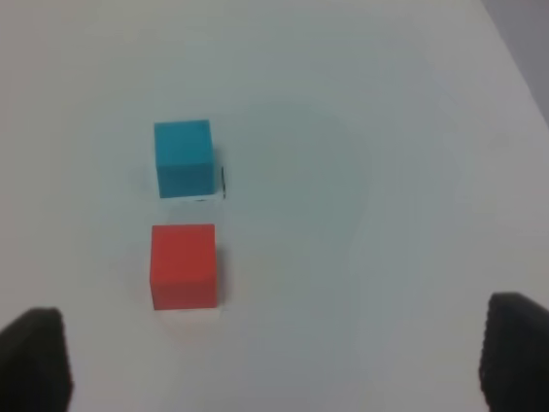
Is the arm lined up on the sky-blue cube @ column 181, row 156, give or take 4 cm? no
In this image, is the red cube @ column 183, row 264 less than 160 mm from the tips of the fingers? no
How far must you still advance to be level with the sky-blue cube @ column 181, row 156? 0.279 m.
